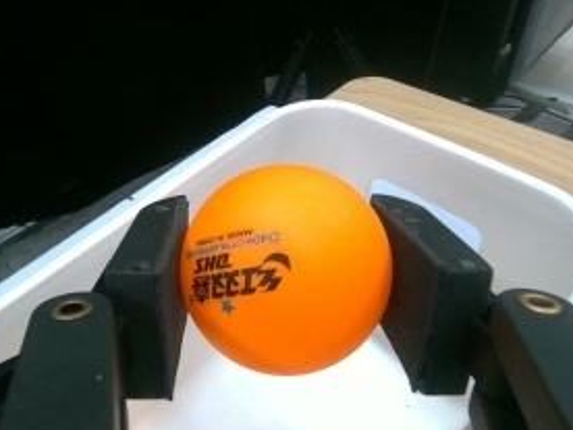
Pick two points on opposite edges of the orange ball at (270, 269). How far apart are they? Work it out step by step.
Real span ≈ 4.0 cm
Edges: (181, 269), (391, 269)
Span in the image = 391 − 181 = 210 px
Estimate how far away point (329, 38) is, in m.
1.25
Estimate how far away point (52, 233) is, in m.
1.28
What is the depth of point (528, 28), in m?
1.18
